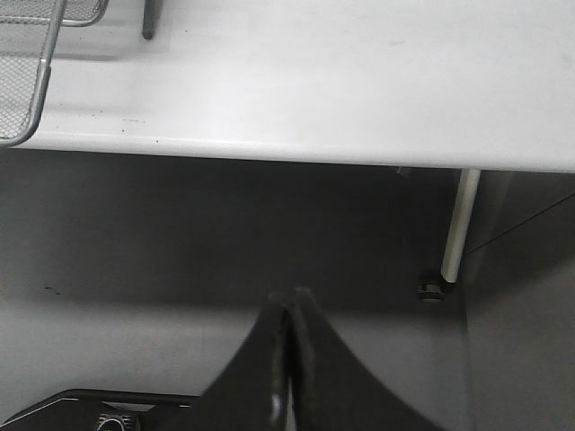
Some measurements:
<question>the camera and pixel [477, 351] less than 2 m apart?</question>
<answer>yes</answer>
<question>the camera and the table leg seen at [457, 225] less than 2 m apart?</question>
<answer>yes</answer>
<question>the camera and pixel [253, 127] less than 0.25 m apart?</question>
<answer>no</answer>
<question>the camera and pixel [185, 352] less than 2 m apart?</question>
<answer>yes</answer>
